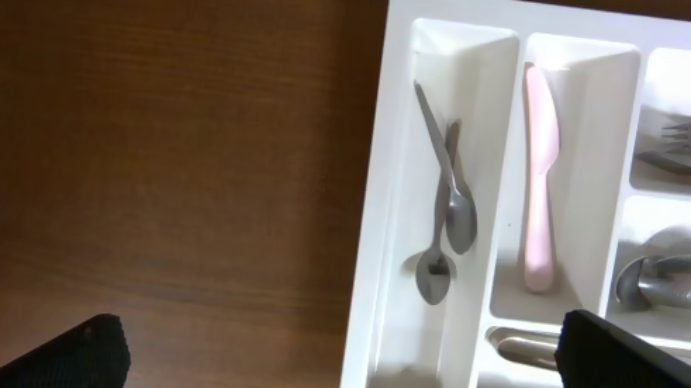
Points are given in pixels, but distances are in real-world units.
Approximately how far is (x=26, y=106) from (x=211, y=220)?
17.6 cm

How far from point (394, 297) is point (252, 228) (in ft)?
0.415

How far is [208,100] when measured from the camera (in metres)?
0.358

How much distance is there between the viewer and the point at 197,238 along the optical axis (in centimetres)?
37.0

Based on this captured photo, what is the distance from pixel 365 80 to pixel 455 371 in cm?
23.3

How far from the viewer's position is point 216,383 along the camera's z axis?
15.10 inches

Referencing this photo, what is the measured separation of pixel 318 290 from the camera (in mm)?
373

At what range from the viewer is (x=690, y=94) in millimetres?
342

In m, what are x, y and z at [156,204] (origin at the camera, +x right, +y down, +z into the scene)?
(-0.152, 0.008, 0.368)

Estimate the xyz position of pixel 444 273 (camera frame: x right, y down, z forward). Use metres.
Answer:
(0.076, 0.061, 0.354)

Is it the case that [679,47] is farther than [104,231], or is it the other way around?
[104,231]

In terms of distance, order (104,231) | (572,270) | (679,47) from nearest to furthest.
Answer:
(679,47)
(572,270)
(104,231)

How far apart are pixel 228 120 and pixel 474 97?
0.193 metres

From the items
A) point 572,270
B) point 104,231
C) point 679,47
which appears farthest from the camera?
point 104,231

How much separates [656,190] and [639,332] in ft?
0.340

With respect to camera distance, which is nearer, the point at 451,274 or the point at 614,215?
the point at 614,215

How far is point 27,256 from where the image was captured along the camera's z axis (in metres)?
0.376

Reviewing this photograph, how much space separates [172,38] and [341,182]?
6.88 inches

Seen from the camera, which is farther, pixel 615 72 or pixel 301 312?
pixel 301 312

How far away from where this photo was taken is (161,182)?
366 millimetres

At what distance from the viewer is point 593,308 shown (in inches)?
12.91

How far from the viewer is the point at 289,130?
359 mm

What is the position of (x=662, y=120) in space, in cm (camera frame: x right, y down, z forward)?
(24.3, -5.7, 34.6)
